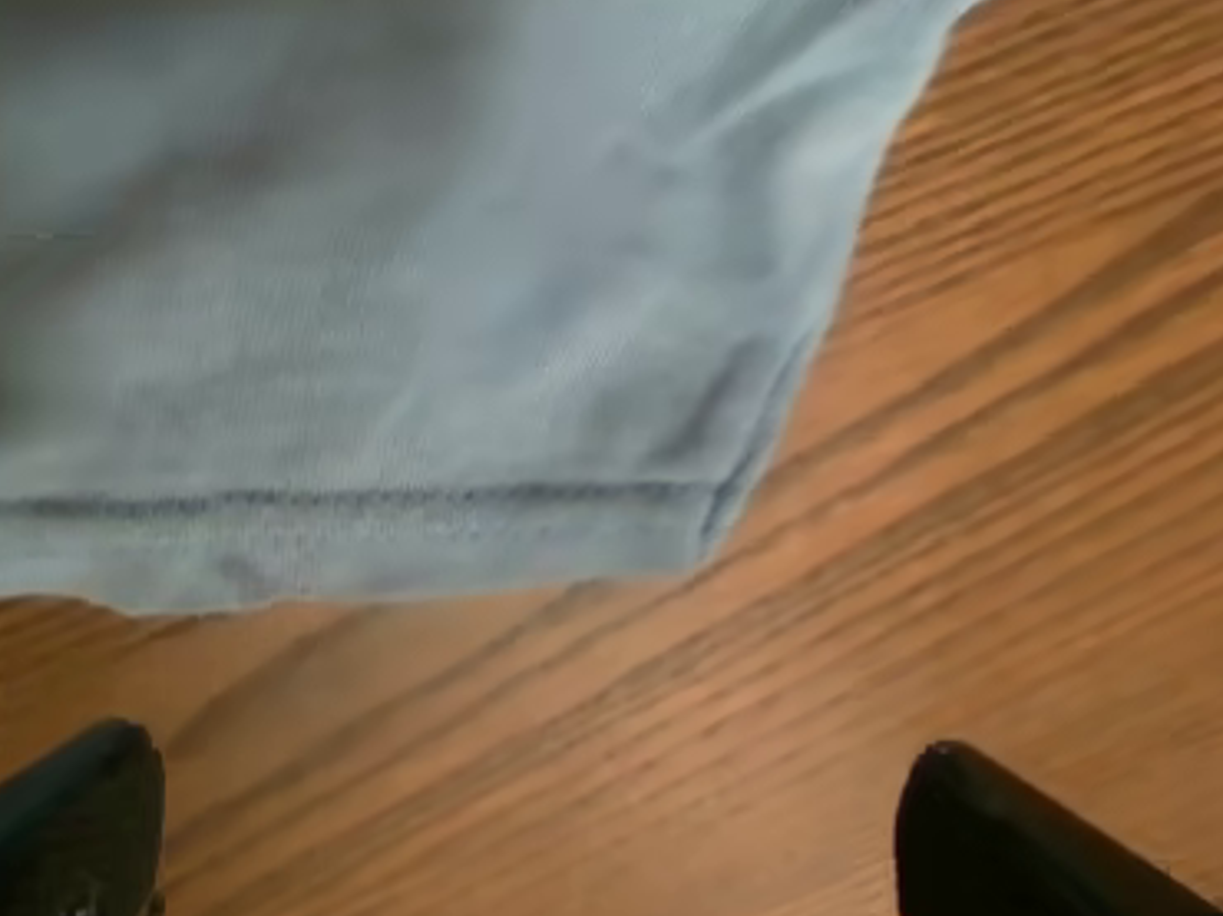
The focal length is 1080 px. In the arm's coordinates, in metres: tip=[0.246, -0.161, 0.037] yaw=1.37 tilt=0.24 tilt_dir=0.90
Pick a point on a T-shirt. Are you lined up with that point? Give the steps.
T-shirt: at (173, 193)
Where the gripper would land: (453, 475)
Offset right in the image ~ -0.027 m
Offset up in the image ~ 0.039 m
Image right, in the arm's axes = (cos(yaw), sin(yaw)) = (cos(1.37), sin(1.37)) = (0.199, 0.980)
Image up, in the arm's axes = (-sin(yaw), cos(yaw)) = (-0.980, 0.199)
Move = offset right * image right + offset up * image up = -0.027 * (0.199, 0.980) + 0.039 * (-0.980, 0.199) = (-0.044, -0.019) m
Goal = tip + move = (0.246, -0.161) + (-0.044, -0.019) = (0.202, -0.180) m
Distance to move = sqrt((-0.044)**2 + (-0.019)**2) = 0.048 m
Lined up (within 0.02 m)? 0.048 >= 0.02, so no
